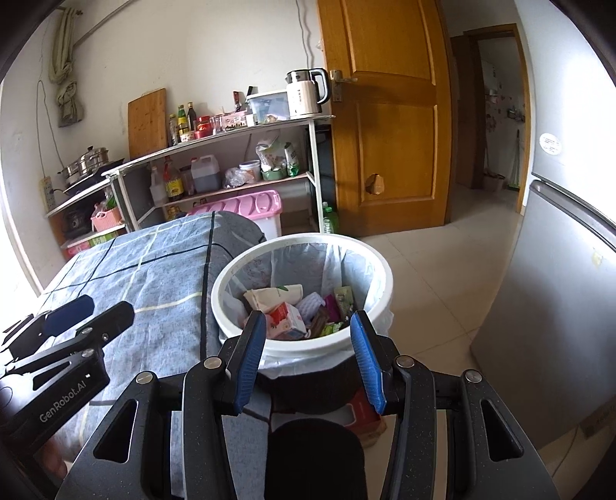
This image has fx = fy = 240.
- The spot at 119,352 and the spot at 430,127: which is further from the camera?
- The spot at 430,127.
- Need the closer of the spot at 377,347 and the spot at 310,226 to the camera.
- The spot at 377,347.
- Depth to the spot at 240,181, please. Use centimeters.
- 124.0 centimeters.
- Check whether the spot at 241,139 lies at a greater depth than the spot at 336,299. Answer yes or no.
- Yes.
